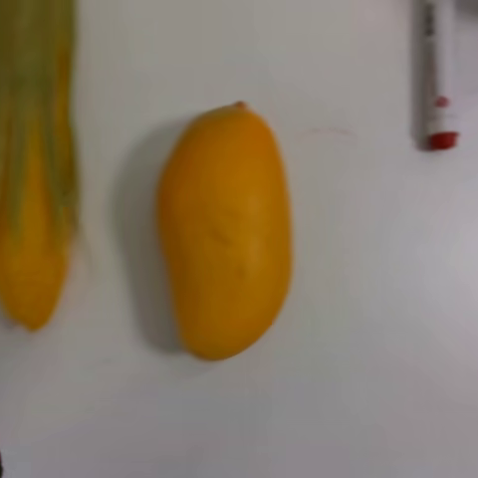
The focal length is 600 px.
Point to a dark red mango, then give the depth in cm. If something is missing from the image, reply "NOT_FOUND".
NOT_FOUND
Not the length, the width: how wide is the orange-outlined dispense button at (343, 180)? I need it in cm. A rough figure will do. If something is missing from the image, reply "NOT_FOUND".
NOT_FOUND
